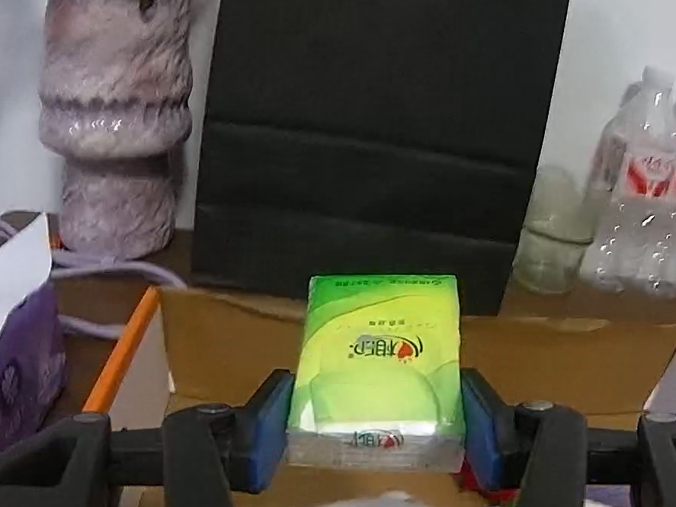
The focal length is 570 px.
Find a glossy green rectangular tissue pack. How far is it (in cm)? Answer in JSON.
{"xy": [376, 363], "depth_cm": 15.1}
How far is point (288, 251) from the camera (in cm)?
43.6
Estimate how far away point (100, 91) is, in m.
0.374
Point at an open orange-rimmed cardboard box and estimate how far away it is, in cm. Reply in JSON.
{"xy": [571, 363], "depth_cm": 32.6}
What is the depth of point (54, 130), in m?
0.387
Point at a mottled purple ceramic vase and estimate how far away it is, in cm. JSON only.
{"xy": [113, 111], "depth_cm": 38.7}
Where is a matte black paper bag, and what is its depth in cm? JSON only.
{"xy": [380, 96], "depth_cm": 40.4}
